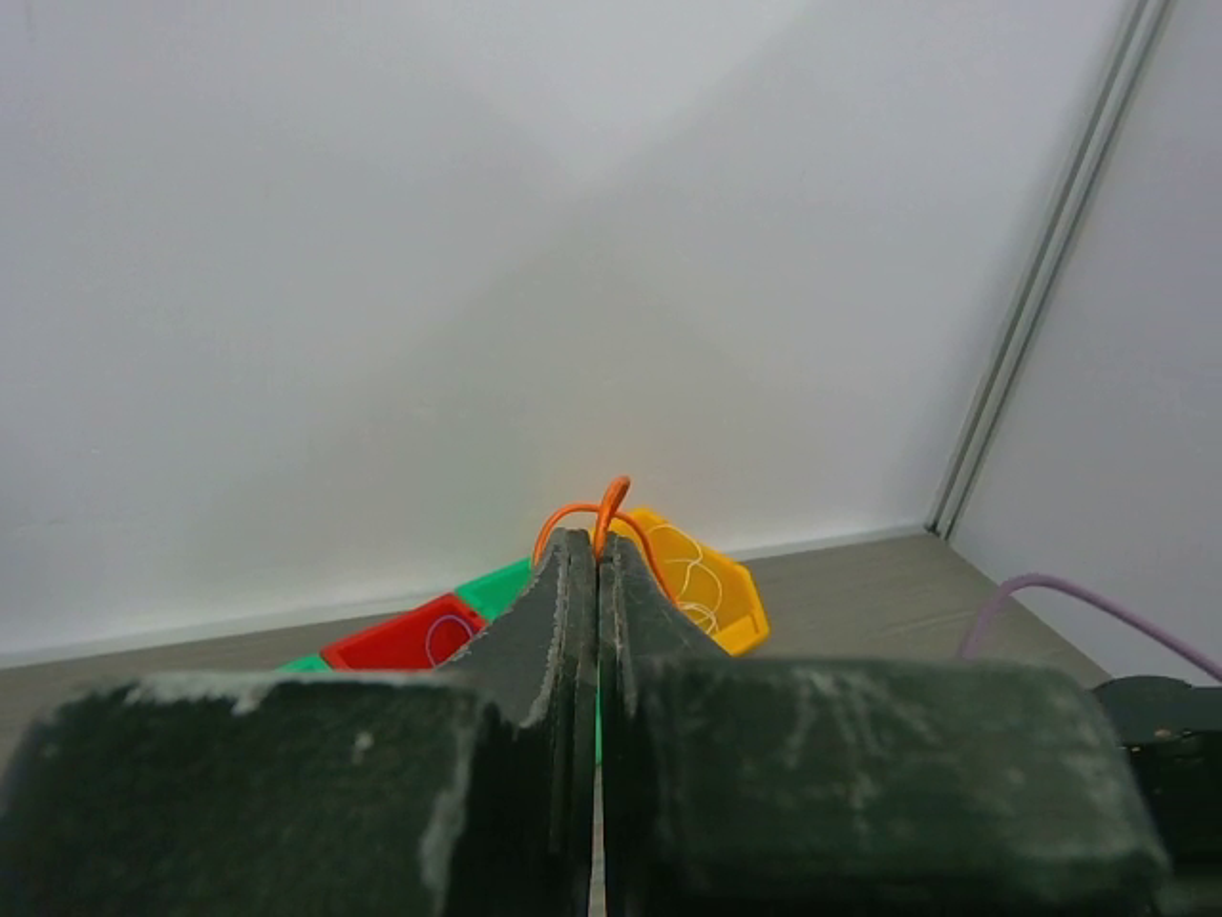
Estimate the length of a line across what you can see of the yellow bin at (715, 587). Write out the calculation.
True span ≈ 18.1 cm
Edges: (636, 511), (764, 639)
Span in pixels = √((764 − 636)² + (639 − 511)²) = 181 px
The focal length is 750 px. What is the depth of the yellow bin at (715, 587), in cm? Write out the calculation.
Depth = focal length × true span / span in pixels = 750 × 18.1 / 181 = 75.0 cm
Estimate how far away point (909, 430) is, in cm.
92.0
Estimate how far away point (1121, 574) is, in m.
0.797
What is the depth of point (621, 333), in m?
0.707
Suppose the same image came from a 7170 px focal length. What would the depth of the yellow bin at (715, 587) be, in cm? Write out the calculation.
Depth = focal length × true span / span in pixels = 7170 × 18.1 / 181 = 717.0 cm
